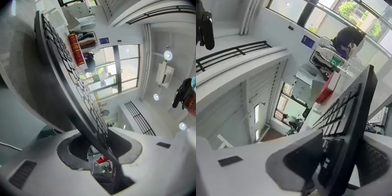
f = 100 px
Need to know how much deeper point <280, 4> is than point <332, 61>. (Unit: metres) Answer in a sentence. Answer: Relative to the camera, point <280, 4> is deeper than point <332, 61> by 2.5 m.
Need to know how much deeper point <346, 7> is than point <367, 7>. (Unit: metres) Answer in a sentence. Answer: Relative to the camera, point <346, 7> is deeper than point <367, 7> by 0.4 m.
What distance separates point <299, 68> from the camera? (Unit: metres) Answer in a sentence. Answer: The distance between the lens and point <299, 68> is 3.5 m.
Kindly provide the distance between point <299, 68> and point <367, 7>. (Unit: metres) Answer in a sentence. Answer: distance from point <299, 68> to point <367, 7> is roughly 3.1 m
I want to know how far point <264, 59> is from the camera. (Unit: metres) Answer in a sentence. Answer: The distance between the lens and point <264, 59> is 3.0 m.
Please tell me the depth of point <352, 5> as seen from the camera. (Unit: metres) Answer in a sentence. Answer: From the lens, point <352, 5> is about 1.8 m away.
